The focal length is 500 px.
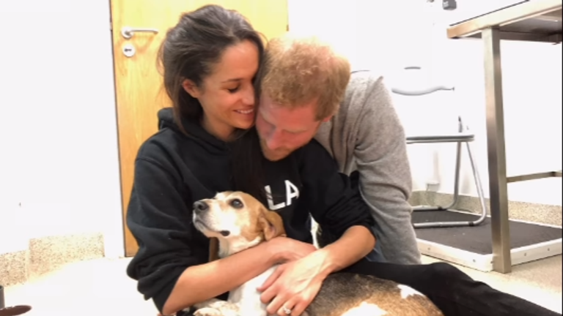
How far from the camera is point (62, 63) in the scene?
2.62 m

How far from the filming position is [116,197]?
2.75 m

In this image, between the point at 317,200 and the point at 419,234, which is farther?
the point at 419,234

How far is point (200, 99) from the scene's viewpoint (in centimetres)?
118

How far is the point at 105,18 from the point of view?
269 cm

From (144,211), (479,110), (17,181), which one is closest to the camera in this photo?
(144,211)

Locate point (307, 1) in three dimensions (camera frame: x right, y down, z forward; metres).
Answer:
(0.16, -0.98, 3.12)

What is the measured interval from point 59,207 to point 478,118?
243cm

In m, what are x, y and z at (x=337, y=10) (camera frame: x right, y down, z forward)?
(0.33, -0.87, 2.96)

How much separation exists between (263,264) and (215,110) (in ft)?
1.24

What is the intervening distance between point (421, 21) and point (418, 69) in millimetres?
586

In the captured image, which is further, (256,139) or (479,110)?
(479,110)

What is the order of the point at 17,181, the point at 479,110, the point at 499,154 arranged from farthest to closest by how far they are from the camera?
the point at 479,110 > the point at 17,181 > the point at 499,154

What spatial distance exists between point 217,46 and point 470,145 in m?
2.33

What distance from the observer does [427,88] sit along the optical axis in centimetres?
307

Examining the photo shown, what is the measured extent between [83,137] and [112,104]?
0.77 ft

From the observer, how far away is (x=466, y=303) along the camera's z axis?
1.09 meters

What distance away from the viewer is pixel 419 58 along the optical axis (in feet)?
10.5

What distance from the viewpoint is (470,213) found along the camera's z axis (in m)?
3.11

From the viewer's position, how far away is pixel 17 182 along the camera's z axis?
8.10 ft

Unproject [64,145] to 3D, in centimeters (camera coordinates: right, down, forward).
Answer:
(-114, -7, 262)

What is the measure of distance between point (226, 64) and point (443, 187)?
2.63m
